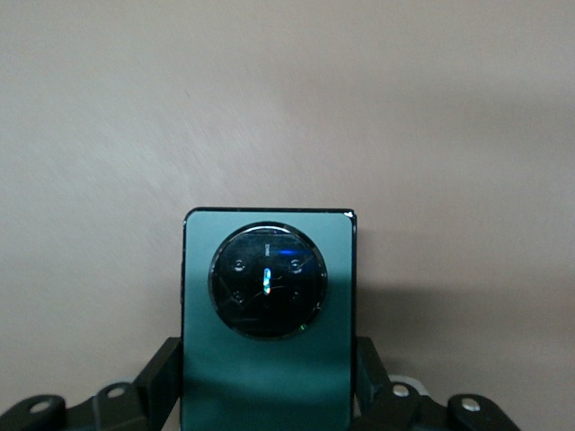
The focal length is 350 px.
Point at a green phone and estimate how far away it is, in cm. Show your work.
Location: (269, 323)
Opposite edges: (182, 319), (354, 320)
Size in pixels = sqrt((354 - 182)**2 + (320 - 319)**2) = 172 px
True size ~ 6.8 cm
Distance from the camera = focal length * true size / size in pixels = 350 * 6.8 / 172 = 13.8 cm
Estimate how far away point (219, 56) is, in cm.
17.8
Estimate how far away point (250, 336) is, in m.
0.133
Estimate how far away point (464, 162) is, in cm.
18.3
